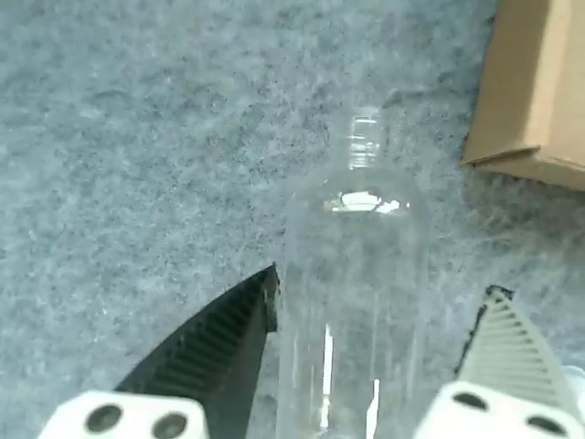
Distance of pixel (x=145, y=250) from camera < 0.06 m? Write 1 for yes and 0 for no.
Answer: 0
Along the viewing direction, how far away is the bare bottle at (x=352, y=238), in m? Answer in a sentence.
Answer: Relative to the camera, the bare bottle at (x=352, y=238) sits at a depth of 0.139 m.
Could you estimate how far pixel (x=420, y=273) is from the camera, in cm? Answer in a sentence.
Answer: From the viewpoint of this photo, pixel (x=420, y=273) is 14.2 cm away.
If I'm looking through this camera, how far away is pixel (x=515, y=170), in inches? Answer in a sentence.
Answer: From the lens, pixel (x=515, y=170) is about 5.0 in away.
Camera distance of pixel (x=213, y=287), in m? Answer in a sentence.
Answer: In camera coordinates, pixel (x=213, y=287) has a depth of 0.149 m.
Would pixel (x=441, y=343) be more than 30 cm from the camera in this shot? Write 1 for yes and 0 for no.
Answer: 0
